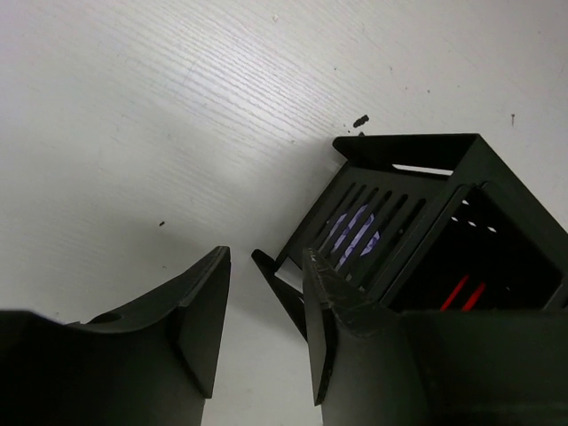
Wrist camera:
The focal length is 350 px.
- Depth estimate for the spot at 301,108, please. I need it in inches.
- 10in
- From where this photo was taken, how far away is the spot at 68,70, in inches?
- 8in
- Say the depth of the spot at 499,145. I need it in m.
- 0.30m
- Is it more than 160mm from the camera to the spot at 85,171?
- yes
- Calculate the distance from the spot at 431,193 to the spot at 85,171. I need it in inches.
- 8in
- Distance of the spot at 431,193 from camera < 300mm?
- yes
